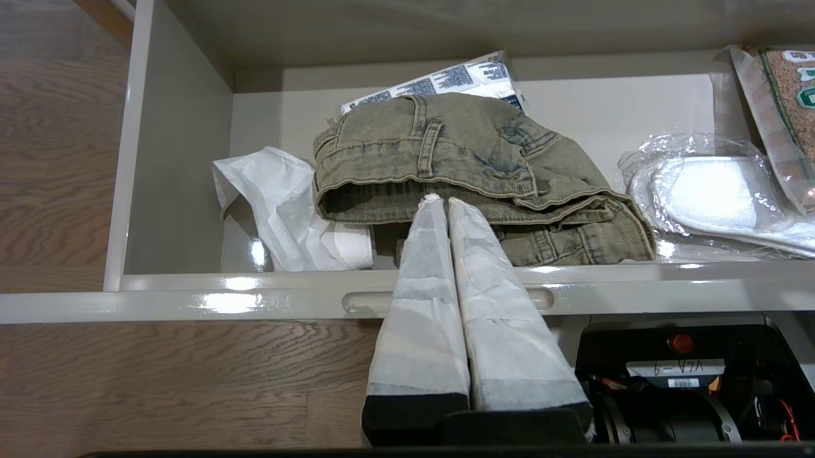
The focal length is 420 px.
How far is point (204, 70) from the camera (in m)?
0.446
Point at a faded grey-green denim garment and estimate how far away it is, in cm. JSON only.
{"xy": [454, 145], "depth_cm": 32.8}
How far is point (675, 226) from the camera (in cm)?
43.2
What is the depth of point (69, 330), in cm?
87.1
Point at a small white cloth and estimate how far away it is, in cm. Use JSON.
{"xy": [312, 243], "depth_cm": 40.0}
